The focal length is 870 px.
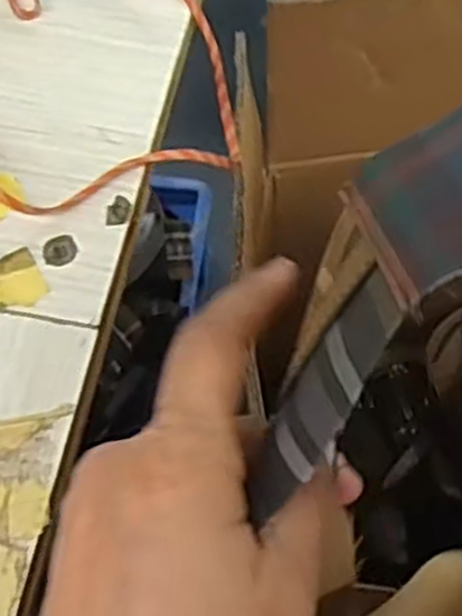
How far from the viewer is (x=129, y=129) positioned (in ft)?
1.140

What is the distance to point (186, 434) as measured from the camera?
22.0 cm

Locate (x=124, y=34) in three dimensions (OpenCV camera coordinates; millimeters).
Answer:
(-44, -114, 365)

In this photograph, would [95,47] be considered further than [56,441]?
Yes

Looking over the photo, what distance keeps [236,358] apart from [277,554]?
52 mm

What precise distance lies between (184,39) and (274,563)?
0.765 feet

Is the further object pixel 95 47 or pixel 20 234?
pixel 95 47

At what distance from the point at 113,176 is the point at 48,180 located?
0.96 inches

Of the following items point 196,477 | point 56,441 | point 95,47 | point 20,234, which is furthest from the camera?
point 95,47

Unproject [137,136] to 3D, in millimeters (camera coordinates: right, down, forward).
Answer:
(-37, -68, 346)

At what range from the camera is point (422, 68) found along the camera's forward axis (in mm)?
689

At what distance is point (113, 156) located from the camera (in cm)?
34.2

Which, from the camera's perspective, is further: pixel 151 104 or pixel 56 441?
pixel 151 104

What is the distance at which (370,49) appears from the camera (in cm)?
67.4

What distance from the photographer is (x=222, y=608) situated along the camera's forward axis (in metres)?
0.206

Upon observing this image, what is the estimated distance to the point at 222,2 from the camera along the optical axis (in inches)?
59.31

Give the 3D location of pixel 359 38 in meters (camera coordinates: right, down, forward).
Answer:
(0.100, -0.209, 0.665)

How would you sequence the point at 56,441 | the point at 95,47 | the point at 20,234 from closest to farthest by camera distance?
the point at 56,441
the point at 20,234
the point at 95,47

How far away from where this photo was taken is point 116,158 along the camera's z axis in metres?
0.342

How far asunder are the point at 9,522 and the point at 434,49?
1.738 feet

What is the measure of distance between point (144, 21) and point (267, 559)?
0.789 ft

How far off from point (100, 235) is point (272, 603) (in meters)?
0.162

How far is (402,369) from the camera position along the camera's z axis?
1120 mm
